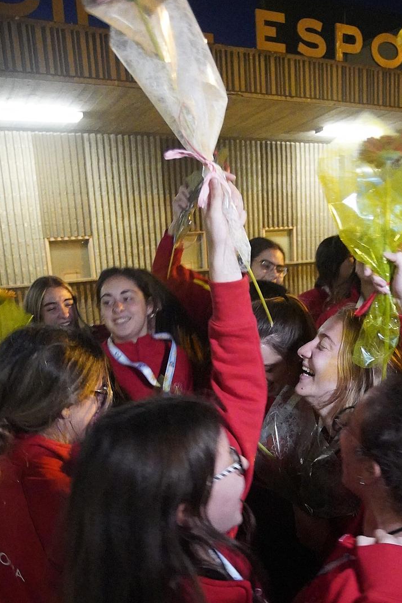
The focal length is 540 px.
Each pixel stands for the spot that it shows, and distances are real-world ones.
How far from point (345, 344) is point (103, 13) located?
117 centimetres

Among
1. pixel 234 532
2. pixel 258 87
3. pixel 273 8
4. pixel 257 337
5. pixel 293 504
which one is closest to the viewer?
pixel 234 532

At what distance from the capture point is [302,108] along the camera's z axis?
27.5 ft

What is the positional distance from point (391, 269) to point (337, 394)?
0.48 meters

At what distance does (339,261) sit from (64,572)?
2882 mm

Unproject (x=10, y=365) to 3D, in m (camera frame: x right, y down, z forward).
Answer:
(-0.56, 0.20, 1.66)

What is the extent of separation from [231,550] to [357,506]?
754 millimetres

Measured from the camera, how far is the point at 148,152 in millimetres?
10198

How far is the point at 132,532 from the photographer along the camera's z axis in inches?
35.1

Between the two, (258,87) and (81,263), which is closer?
(258,87)

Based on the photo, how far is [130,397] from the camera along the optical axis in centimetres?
251

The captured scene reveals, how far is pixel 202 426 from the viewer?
0.98 m

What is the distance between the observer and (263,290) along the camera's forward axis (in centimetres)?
273

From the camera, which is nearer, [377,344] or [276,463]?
[377,344]

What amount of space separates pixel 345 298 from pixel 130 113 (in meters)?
6.76

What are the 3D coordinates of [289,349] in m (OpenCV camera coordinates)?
(0.38, 0.21, 2.27)

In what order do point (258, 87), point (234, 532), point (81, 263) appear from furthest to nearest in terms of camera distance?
point (81, 263) > point (258, 87) > point (234, 532)

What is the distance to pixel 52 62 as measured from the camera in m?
6.72

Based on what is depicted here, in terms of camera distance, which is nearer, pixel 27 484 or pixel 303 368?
pixel 27 484

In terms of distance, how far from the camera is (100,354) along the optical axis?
5.99ft

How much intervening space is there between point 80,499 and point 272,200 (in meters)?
10.5

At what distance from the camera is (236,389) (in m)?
1.51

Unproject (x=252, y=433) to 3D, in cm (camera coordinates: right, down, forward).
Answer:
(15, 37, 149)
